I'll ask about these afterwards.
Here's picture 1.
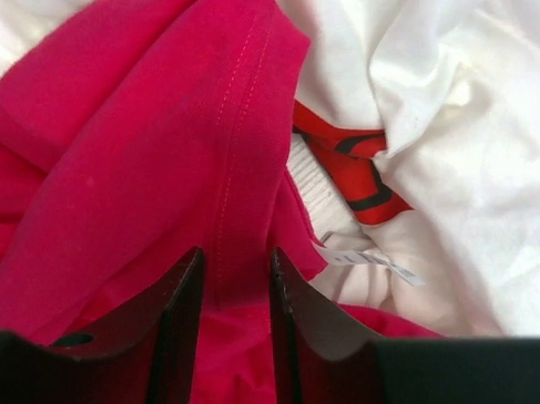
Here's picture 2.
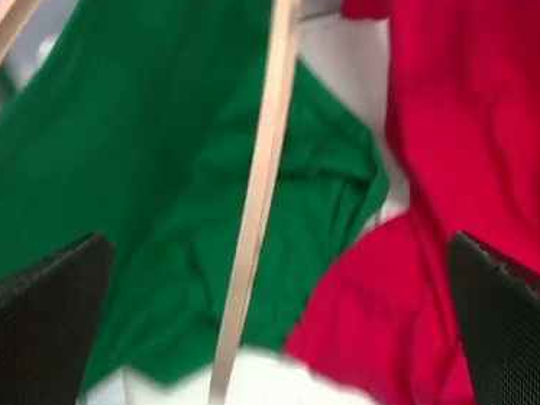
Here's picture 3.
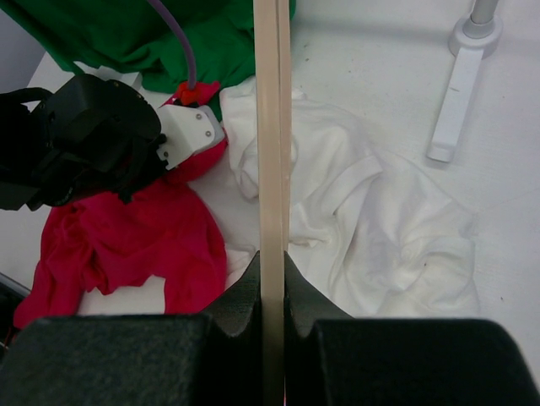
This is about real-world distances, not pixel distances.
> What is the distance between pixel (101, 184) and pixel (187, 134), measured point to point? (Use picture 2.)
0.139m
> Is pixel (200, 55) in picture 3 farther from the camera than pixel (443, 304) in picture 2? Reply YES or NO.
YES
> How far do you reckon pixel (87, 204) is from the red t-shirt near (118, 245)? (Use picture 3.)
0.077m
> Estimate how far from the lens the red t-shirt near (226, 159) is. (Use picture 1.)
0.144m
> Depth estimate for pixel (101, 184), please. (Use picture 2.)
0.336m
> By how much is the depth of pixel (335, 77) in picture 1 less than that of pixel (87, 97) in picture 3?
0.059m
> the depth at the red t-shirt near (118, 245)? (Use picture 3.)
0.455m
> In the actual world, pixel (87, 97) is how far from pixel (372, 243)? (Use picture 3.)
0.291m
